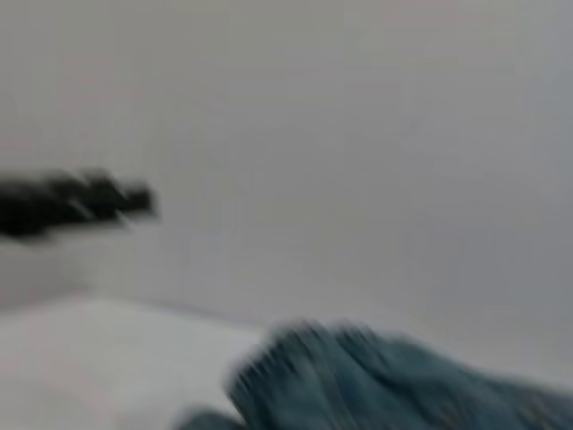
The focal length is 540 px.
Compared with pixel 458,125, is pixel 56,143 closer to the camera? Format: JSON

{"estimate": false}

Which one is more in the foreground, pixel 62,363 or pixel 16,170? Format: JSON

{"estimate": "pixel 62,363"}

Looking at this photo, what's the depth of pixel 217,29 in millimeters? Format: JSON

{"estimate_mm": 542}

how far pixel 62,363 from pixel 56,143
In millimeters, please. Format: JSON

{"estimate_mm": 335}

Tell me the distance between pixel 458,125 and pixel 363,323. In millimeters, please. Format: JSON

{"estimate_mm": 201}

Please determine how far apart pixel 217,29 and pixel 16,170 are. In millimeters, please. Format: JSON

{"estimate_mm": 439}

